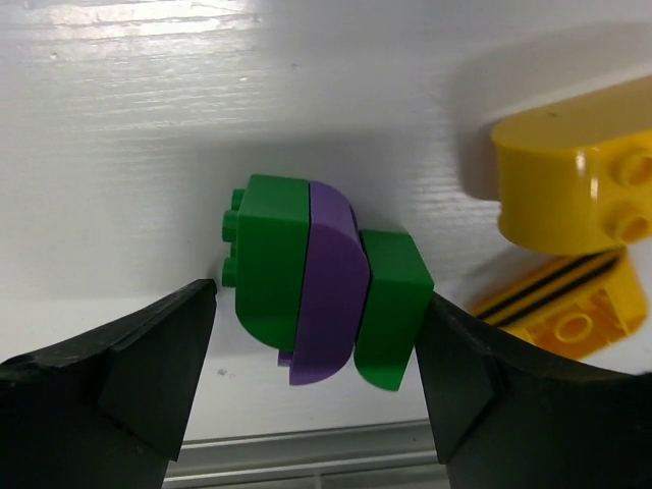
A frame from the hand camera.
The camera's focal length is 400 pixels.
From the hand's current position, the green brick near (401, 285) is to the right.
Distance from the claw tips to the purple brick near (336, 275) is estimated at 40 mm.
